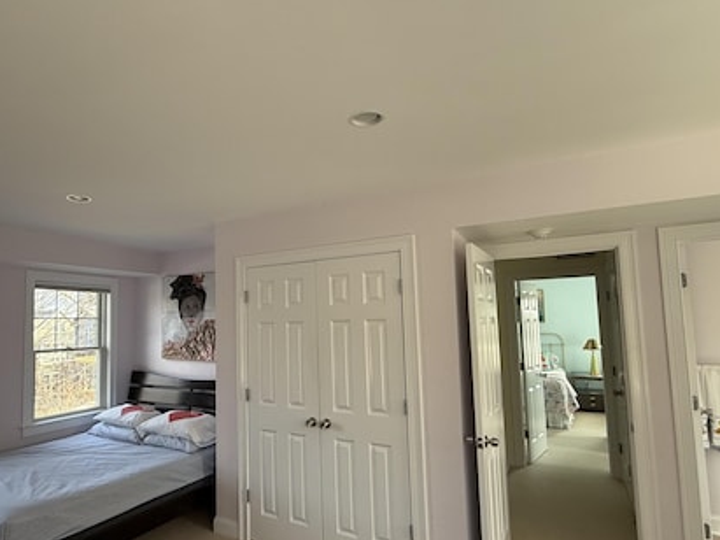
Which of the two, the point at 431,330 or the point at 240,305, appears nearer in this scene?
the point at 431,330

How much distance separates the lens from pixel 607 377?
4.78m

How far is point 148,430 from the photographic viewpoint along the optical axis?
3.62 meters

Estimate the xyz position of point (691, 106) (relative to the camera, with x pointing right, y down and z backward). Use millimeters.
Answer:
(1292, -647, -2089)

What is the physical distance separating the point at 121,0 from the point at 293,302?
220 cm

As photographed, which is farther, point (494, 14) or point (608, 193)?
point (608, 193)

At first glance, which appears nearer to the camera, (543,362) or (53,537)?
(53,537)

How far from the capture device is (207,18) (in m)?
1.27

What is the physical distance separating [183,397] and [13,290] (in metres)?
1.83

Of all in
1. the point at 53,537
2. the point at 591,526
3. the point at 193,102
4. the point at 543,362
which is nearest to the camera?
the point at 193,102

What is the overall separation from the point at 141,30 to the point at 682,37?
1640 millimetres

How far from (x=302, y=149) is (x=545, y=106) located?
1045 mm

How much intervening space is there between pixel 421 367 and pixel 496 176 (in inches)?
46.1

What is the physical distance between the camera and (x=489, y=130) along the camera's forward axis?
217cm

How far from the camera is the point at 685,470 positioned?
2.71 m

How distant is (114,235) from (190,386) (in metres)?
1.64

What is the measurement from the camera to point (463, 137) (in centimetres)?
222

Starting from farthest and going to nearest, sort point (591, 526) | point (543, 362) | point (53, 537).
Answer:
1. point (543, 362)
2. point (591, 526)
3. point (53, 537)

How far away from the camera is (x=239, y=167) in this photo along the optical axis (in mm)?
2391

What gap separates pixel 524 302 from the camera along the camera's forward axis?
5707 mm

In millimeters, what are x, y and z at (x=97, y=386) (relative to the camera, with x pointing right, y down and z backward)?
(-2812, 1245, -4395)

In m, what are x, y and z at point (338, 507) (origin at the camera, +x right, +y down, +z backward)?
(-0.16, 1.55, -2.88)

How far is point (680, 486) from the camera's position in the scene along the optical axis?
2.71m
